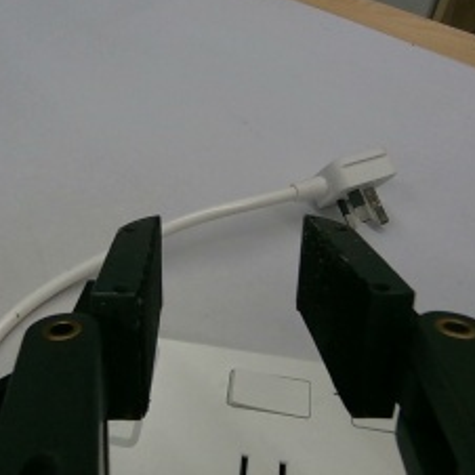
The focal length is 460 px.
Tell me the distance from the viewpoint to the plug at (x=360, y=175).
22.8 centimetres
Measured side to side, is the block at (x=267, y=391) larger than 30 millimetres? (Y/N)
N
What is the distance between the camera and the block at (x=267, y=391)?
16.5 centimetres
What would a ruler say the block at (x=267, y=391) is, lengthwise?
3.0 centimetres
